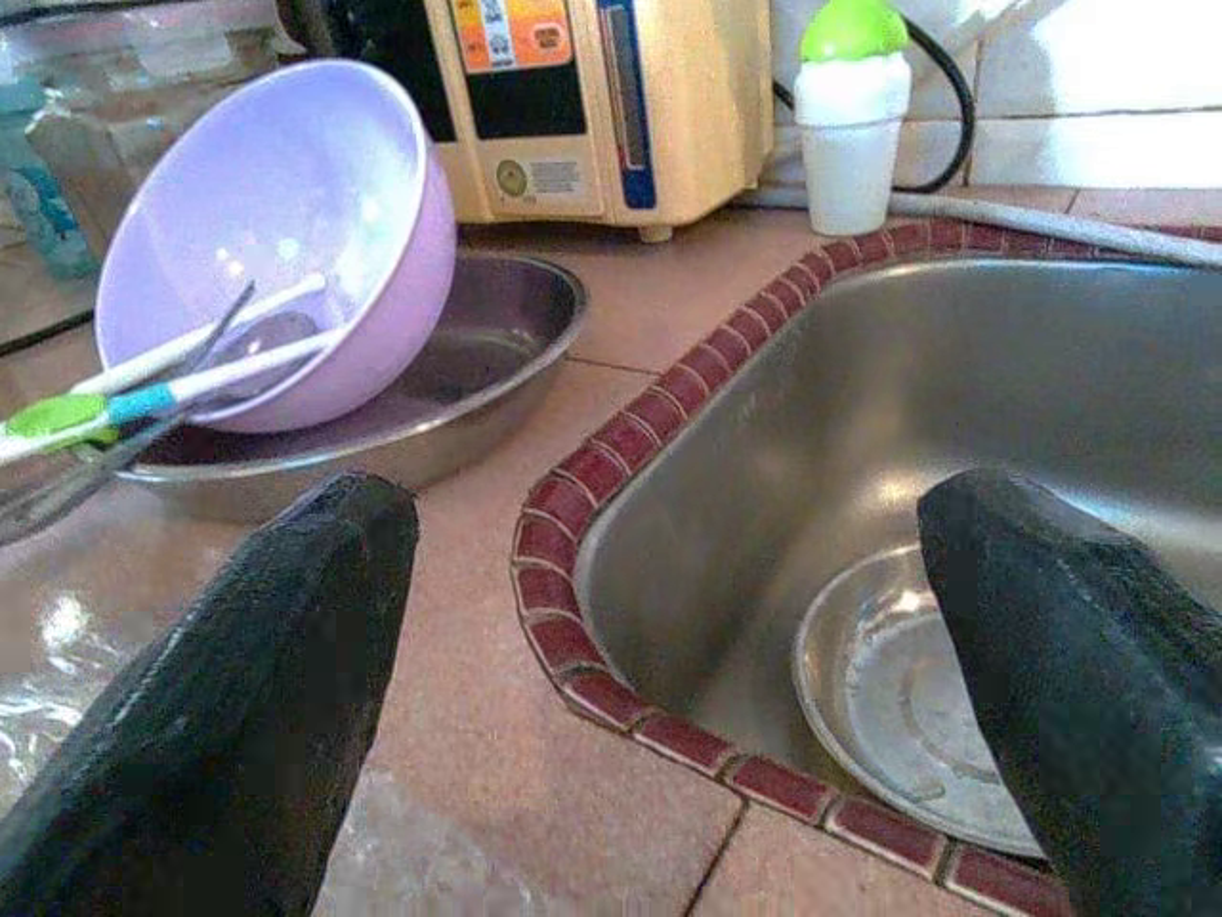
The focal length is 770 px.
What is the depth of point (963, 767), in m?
0.30
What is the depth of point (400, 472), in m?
0.22
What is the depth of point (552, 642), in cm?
17.7
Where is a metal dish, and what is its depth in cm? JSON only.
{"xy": [485, 367], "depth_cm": 30.6}
